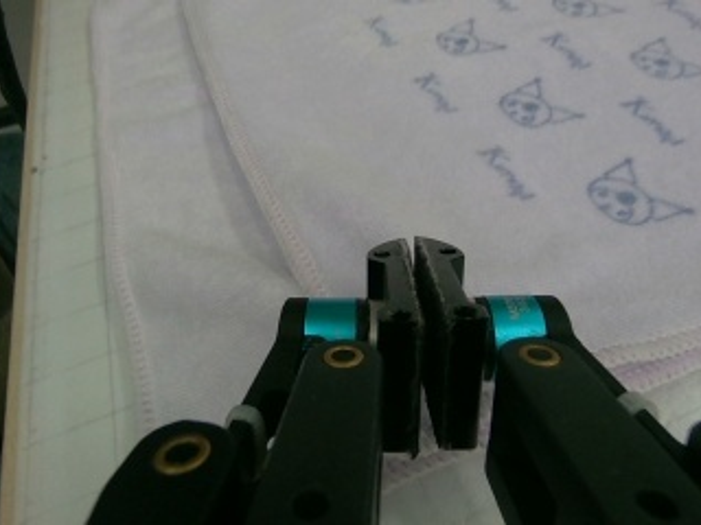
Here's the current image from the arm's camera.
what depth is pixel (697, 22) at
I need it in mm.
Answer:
The depth is 208 mm.
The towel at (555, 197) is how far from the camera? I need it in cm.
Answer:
Roughly 15.9 cm.
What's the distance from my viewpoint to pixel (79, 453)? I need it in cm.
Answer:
Roughly 12.6 cm from the viewpoint.
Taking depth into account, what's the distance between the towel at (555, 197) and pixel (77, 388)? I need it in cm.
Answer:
Best guess: 16.0 cm.
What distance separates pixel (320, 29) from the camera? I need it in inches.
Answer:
Pixel (320, 29) sits about 9.3 in away.
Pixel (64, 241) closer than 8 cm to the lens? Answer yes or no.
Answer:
No
